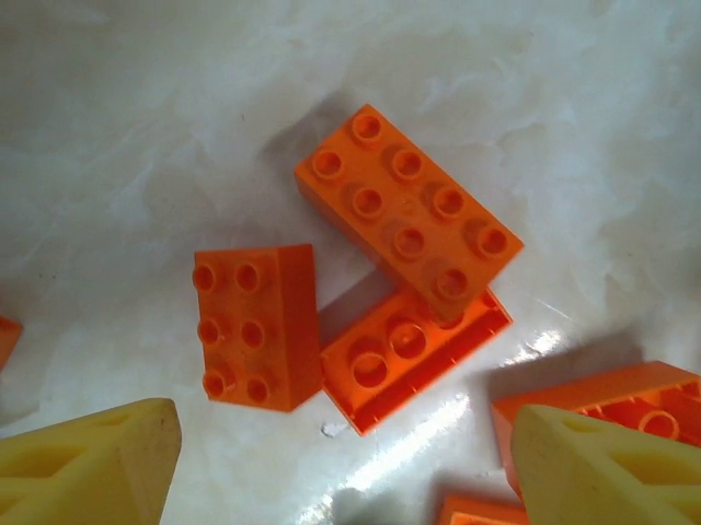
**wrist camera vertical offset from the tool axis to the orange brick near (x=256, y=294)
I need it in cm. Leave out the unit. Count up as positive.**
+1.1

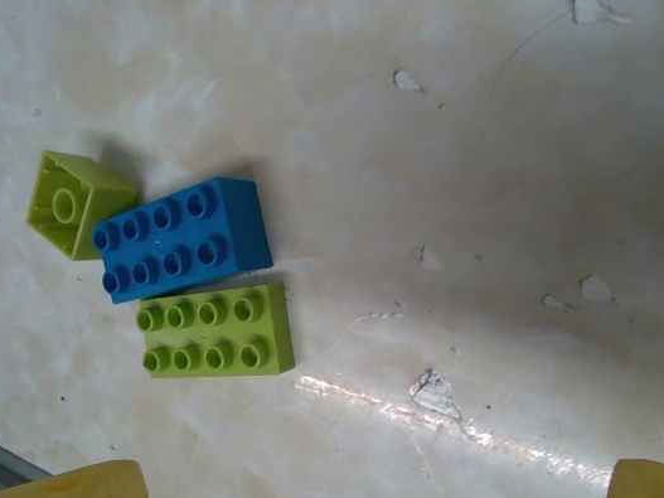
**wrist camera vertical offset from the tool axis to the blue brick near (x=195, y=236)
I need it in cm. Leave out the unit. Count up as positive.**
+1.9

